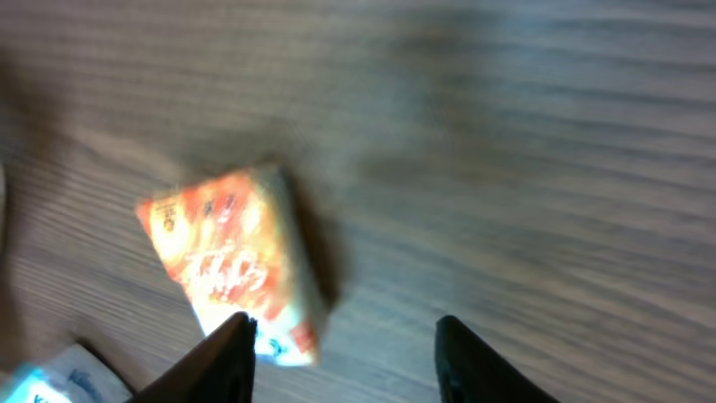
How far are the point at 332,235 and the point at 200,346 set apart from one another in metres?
0.08

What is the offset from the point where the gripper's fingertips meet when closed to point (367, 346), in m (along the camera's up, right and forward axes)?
(-0.030, 0.006, 0.066)

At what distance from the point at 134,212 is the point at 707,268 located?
0.739ft

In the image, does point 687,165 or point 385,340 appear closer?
point 687,165

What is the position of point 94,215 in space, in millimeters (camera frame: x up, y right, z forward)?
(-8, -125, 173)

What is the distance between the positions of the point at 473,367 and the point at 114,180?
16.7cm

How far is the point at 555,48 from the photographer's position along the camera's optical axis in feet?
0.36

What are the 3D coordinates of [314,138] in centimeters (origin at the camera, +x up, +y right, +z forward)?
(2.3, -1.5, 13.6)

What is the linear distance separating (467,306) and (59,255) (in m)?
0.20

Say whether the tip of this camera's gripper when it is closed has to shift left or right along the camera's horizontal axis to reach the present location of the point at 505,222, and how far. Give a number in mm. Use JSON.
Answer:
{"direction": "right", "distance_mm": 54}

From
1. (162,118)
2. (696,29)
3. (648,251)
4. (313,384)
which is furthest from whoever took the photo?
(313,384)

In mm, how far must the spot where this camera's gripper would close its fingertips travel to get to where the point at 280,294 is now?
42

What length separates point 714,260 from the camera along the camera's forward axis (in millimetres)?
119

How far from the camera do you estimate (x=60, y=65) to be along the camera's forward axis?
0.15m

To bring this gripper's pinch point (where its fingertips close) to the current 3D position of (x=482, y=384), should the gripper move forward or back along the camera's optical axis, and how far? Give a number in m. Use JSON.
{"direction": "back", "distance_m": 0.029}

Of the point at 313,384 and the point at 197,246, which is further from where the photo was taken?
the point at 313,384

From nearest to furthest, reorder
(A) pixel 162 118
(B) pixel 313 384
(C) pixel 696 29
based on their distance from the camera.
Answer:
(C) pixel 696 29, (A) pixel 162 118, (B) pixel 313 384

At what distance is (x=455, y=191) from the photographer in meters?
0.13

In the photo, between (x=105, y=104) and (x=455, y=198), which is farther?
(x=105, y=104)

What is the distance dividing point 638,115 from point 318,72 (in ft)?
0.34

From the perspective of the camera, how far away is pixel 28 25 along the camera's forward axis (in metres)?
0.15

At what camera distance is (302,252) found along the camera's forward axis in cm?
14.4

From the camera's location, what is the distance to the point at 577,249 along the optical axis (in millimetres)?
128

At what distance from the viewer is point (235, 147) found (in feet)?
0.48

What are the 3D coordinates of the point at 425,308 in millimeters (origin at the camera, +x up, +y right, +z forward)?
(-45, 29, 149)

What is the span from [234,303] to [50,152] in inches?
4.71

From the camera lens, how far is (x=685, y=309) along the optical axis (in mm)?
126
